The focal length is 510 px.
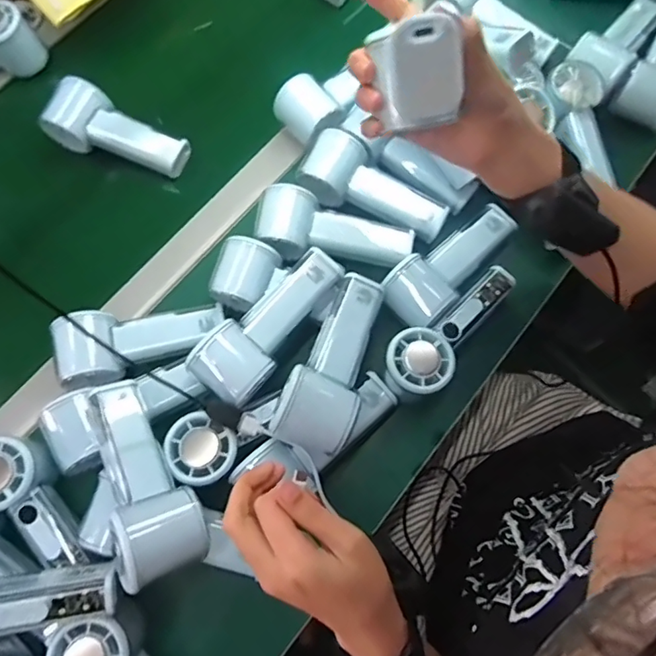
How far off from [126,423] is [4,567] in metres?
0.153

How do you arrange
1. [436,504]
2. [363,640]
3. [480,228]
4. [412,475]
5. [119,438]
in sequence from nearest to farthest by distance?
[363,640] → [119,438] → [412,475] → [480,228] → [436,504]

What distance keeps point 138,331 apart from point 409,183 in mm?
301

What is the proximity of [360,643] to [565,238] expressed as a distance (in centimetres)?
30.3

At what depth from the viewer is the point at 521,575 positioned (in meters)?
0.341

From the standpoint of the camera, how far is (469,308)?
0.462 metres

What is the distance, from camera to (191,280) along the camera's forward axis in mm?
520

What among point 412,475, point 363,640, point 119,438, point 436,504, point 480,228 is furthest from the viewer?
point 436,504

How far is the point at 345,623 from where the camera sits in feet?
1.044

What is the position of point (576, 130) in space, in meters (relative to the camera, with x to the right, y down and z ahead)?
(0.253, -0.201, 0.519)

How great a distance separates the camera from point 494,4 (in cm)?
57.3

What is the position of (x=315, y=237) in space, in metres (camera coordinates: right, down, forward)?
(-0.012, -0.088, 0.494)

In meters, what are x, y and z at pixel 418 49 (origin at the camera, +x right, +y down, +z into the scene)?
(0.038, -0.115, 0.211)

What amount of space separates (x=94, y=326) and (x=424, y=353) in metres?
0.292

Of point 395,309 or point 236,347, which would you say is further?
point 395,309

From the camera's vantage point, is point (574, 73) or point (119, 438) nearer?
point (119, 438)

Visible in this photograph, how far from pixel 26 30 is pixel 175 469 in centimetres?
53.5

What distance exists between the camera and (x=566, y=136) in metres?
0.528

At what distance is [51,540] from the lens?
1.365ft

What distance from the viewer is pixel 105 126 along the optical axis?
1.783ft

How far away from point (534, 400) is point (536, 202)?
35.6cm

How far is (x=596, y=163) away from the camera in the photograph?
1.717 ft

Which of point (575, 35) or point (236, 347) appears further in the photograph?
point (575, 35)
